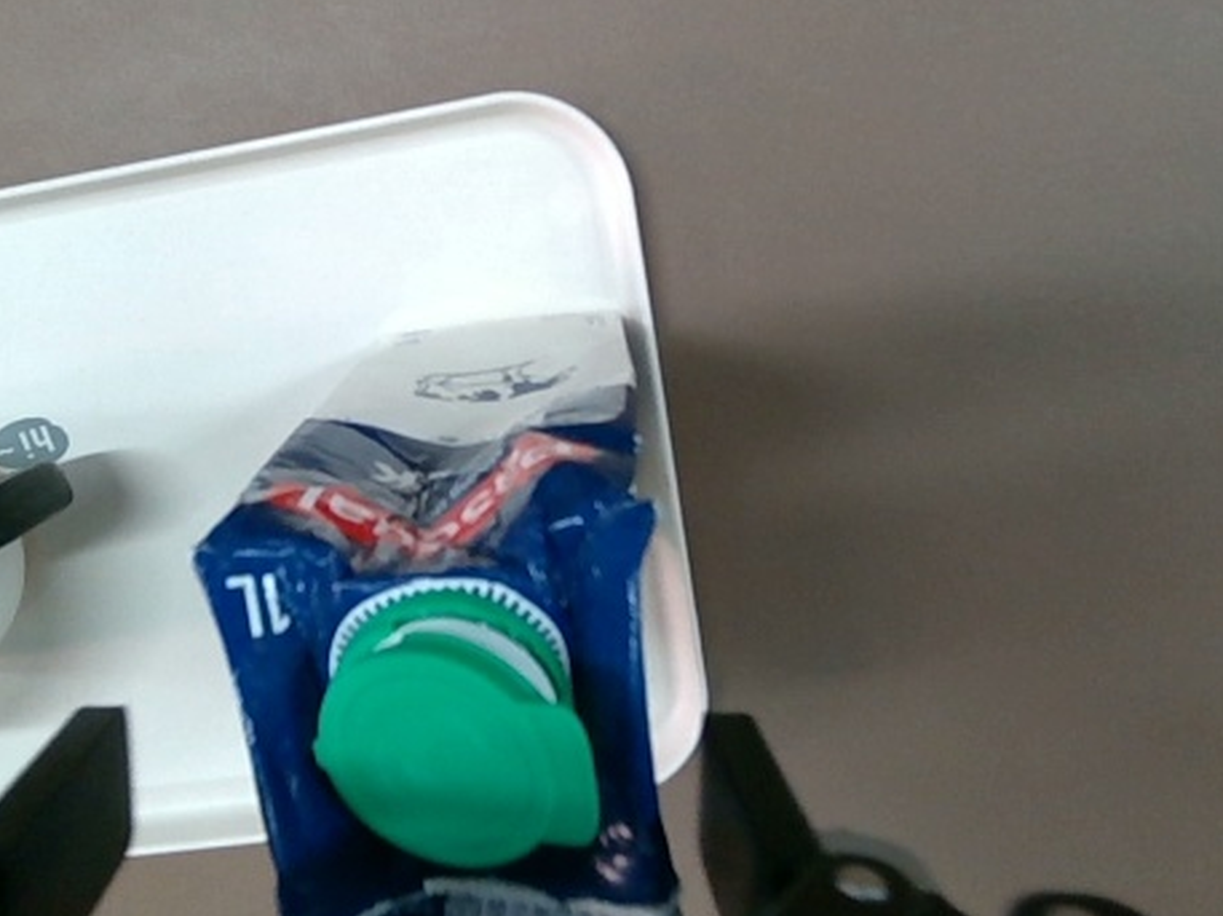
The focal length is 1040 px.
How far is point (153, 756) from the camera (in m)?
0.339
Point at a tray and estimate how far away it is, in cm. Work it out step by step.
Location: (140, 322)
Opposite edges: (132, 167), (241, 841)
Span in the image = √((241 − 132)² + (841 − 167)²) = 683 px
True span ≈ 21.9 cm
Distance = focal length × true span ÷ span in the image = 1040 × 21.9 ÷ 683 = 33.3 cm
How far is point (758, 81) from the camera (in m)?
0.294
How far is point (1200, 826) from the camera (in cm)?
31.6
